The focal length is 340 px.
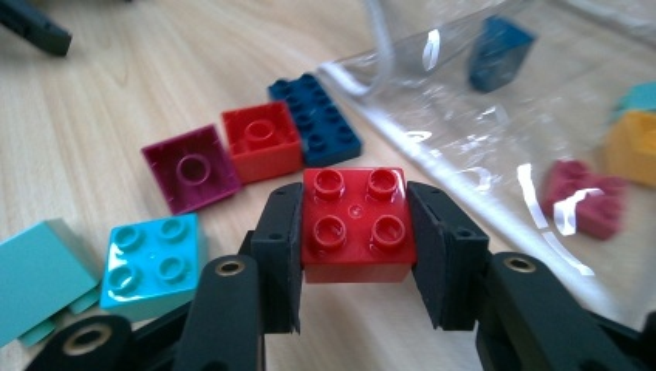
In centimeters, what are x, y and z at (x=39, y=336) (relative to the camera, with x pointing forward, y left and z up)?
(11.6, 10.0, -5.2)

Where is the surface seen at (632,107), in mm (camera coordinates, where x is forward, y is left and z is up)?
(185, -168, 43)

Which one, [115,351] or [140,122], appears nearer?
[115,351]

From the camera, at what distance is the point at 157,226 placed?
0.424ft

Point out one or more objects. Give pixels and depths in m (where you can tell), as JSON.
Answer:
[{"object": "dark blue plate", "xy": [314, 118], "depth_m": 0.182}, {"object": "magenta brick", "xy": [192, 167], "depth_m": 0.149}, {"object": "cyan brick", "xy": [150, 260], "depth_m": 0.122}, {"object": "clear plastic bag", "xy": [495, 146]}, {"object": "red four-stud brick", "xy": [356, 221], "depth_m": 0.095}, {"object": "teal brick", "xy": [36, 274], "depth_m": 0.113}]

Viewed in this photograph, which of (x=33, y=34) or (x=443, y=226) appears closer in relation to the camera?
(x=443, y=226)

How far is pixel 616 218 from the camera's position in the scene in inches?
5.71

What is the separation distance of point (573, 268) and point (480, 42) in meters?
0.142

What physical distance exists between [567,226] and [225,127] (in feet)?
0.544

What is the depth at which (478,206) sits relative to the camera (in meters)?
0.159

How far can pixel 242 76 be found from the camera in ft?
0.716

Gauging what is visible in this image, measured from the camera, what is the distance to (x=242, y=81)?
0.215m

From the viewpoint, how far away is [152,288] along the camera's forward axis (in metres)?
0.116

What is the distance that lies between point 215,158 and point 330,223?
0.081 meters

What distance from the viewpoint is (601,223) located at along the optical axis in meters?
0.146

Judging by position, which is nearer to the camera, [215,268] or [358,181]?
[215,268]

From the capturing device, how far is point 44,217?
15.1cm

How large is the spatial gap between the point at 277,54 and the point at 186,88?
67 millimetres
